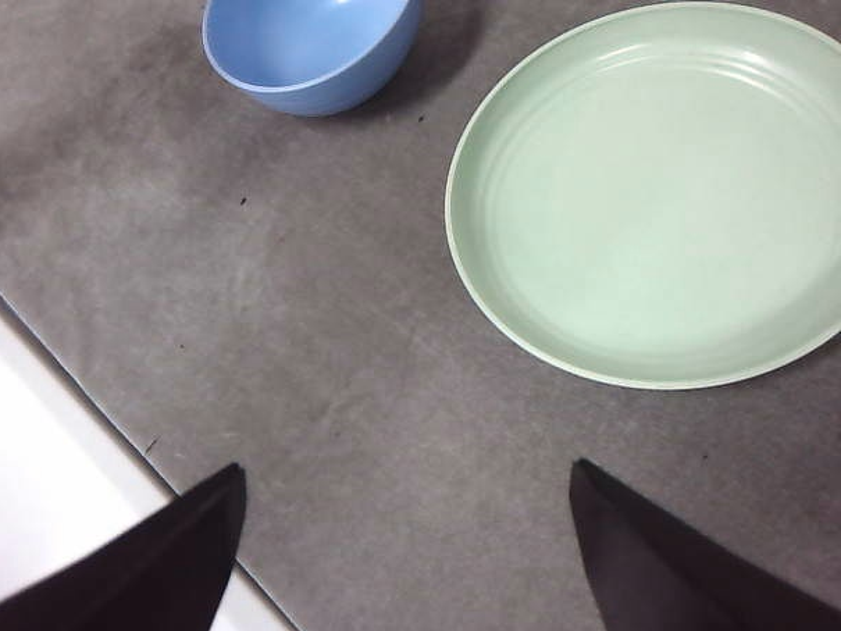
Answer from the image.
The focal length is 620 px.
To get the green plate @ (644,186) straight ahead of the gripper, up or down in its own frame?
Up
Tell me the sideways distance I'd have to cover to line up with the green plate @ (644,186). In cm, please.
11.9 cm to the right
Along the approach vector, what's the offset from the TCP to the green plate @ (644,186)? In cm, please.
21.7 cm
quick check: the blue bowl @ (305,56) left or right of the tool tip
Left
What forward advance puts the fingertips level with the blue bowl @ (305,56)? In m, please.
0.349 m
